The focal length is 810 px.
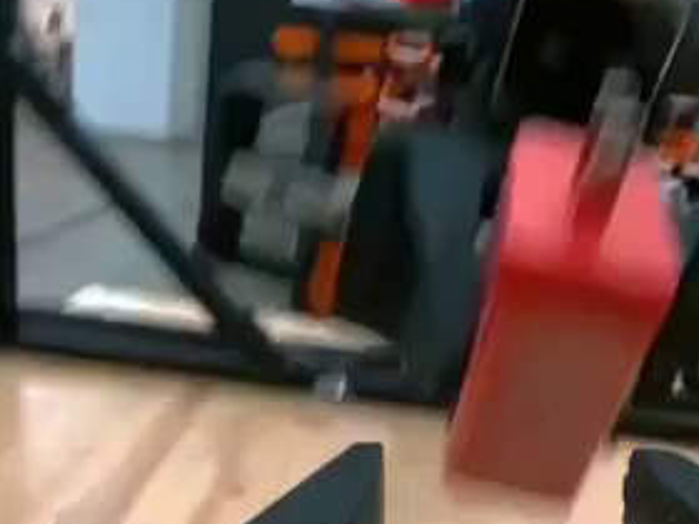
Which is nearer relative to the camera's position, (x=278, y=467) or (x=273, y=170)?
(x=273, y=170)

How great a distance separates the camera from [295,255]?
23.7 cm

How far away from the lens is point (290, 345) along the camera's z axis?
2.163ft

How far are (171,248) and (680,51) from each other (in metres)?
0.475

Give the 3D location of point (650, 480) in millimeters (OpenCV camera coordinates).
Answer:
(35, 25, 89)

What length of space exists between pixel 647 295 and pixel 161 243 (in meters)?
0.547

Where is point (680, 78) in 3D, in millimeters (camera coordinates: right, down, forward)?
(88, -48, 210)

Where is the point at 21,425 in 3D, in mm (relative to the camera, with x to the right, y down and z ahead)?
(-215, 109, 544)

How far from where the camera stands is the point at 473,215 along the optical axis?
0.190 m

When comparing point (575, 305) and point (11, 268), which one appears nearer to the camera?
point (575, 305)

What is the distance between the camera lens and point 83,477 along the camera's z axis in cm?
48.8

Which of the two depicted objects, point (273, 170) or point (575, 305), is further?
point (273, 170)

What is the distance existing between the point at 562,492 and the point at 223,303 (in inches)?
20.32

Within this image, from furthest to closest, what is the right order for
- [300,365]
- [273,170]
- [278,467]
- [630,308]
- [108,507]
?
[300,365] > [278,467] > [108,507] > [273,170] > [630,308]

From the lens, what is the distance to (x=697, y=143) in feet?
7.045

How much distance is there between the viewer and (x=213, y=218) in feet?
0.771

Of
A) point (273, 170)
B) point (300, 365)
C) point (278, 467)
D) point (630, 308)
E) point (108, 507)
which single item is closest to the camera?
point (630, 308)

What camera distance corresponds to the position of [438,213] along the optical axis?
187mm

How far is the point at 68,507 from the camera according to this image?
45.4cm

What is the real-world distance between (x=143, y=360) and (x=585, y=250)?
57.7 centimetres

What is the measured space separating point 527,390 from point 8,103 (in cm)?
56.8

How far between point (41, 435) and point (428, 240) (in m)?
0.433

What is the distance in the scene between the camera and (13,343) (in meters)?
0.658
